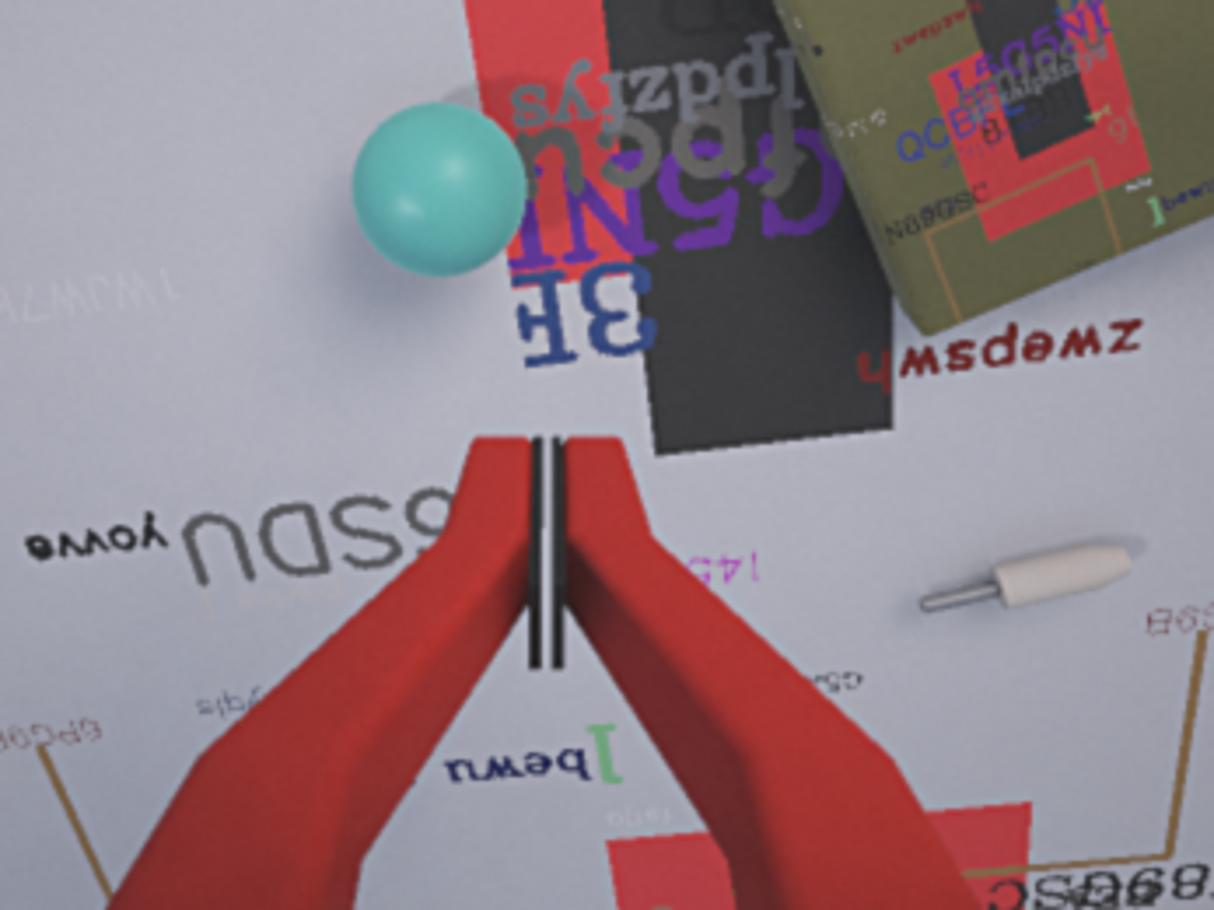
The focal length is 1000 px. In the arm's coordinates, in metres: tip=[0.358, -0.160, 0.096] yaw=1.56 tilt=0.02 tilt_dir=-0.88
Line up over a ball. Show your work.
Ball: pixel (439, 190)
Spot straight below the gripper: (552, 255)
Gap right in the image ≈ -0.019 m
Gap up in the image ≈ 0.024 m
Image right, in the arm's axes = (cos(yaw), sin(yaw)) = (cos(1.56), sin(1.56)) = (0.011, 1.000)
Image up, in the arm's axes = (-sin(yaw), cos(yaw)) = (-1.000, 0.011)
Move = gap right * image right + gap up * image up = -0.019 * (0.011, 1.000) + 0.024 * (-1.000, 0.011) = (-0.024, -0.019) m
Goal = tip + move = (0.358, -0.160) + (-0.024, -0.019) = (0.334, -0.179) m
Length of the move = sqrt((-0.024)^2 + (-0.019)^2) = 0.031 m
Lined up before moving (within 0.02 m)? 0.031 >= 0.02, so no
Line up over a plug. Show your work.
Plug: pixel (1040, 579)
Spot straight below the gripper: (552, 255)
Gap right in the image ≈ 0.112 m
Gap up in the image ≈ -0.073 m
Image right, in the arm's axes = (cos(yaw), sin(yaw)) = (cos(1.56), sin(1.56)) = (0.011, 1.000)
Image up, in the arm's axes = (-sin(yaw), cos(yaw)) = (-1.000, 0.011)
Move = gap right * image right + gap up * image up = 0.112 * (0.011, 1.000) + (-0.073) * (-1.000, 0.011) = (0.074, 0.111) m
Goal = tip + move = (0.358, -0.160) + (0.074, 0.111) = (0.432, -0.049) m
Length of the move = sqrt(0.074^2 + 0.111^2) = 0.133 m
Lined up before moving (within 0.02 m)? 0.133 >= 0.02, so no
